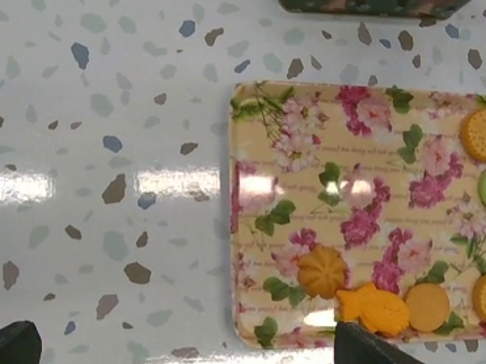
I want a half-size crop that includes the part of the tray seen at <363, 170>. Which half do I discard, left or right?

left

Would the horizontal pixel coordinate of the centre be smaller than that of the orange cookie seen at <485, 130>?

yes

